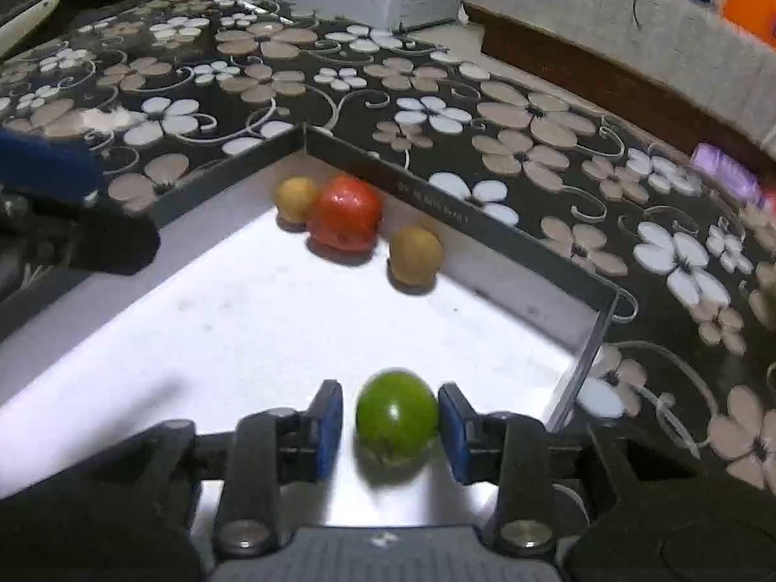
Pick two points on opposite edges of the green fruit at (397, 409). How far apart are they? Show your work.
Actual size ≈ 2.6 cm
Edge pixels: (397, 370), (397, 463)
Size in pixels = 463 − 370 = 93 px
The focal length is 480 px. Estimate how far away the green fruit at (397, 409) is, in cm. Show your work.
Distance = focal length × actual size ÷ size in pixels = 480 × 2.6 ÷ 93 = 13.4 cm
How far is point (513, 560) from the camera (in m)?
0.051
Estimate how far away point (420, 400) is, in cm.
12.9
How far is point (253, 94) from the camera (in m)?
0.338
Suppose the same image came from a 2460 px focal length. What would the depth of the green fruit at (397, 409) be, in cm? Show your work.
Distance = focal length × actual size ÷ size in pixels = 2460 × 2.6 ÷ 93 = 68.8 cm
